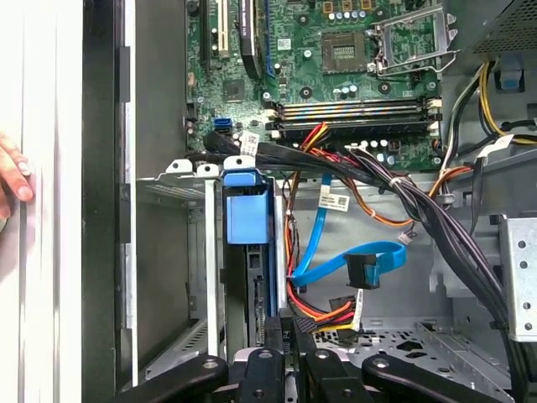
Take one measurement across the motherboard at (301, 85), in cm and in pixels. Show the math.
Physical span ≈ 24.1 cm
Edge pixels: (187, 85), (438, 85)
Span in the image = 438 - 187 = 251 px
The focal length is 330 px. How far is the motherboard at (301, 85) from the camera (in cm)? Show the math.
Distance from the camera = focal length · physical span / span in the image = 330 · 24.1 / 251 = 31.7 cm
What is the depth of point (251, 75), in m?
0.298
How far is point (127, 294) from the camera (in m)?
0.174
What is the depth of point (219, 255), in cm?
18.9
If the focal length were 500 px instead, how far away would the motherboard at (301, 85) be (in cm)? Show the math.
Distance from the camera = focal length · physical span / span in the image = 500 · 24.1 / 251 = 48.0 cm
